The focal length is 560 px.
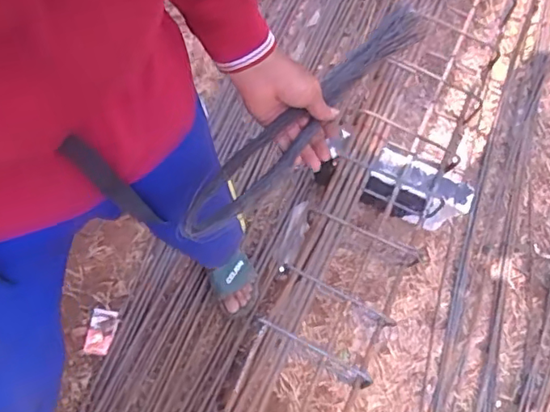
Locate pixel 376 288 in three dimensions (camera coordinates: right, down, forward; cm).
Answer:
(25.4, 20.8, 139.4)

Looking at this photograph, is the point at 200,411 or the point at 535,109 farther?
the point at 535,109

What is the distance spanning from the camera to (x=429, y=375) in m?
1.326

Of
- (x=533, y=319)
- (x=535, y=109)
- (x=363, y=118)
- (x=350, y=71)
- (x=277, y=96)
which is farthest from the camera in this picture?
(x=535, y=109)

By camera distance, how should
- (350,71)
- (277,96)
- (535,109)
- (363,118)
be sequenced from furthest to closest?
(535,109)
(363,118)
(350,71)
(277,96)

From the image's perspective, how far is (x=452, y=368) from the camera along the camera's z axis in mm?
1342

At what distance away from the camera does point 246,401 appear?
1.056m

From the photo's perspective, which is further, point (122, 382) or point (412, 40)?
point (122, 382)

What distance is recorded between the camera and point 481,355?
1.370 m

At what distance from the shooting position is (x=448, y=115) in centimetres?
158.1

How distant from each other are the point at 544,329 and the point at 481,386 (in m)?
0.220

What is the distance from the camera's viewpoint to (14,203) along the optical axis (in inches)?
19.69

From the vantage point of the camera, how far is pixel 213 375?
1.305 m

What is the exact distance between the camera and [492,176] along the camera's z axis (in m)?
1.558

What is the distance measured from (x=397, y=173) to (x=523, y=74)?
0.671m

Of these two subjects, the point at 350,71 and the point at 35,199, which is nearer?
the point at 35,199

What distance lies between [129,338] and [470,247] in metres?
0.892

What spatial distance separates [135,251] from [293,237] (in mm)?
393

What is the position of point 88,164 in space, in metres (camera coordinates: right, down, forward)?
(-0.174, -0.039, 0.522)

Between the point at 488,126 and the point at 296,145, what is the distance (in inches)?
43.30

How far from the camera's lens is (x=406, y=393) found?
1302 mm

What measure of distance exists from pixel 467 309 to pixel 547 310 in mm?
201

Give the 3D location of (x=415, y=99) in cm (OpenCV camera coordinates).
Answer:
(40.2, -30.4, 159.0)
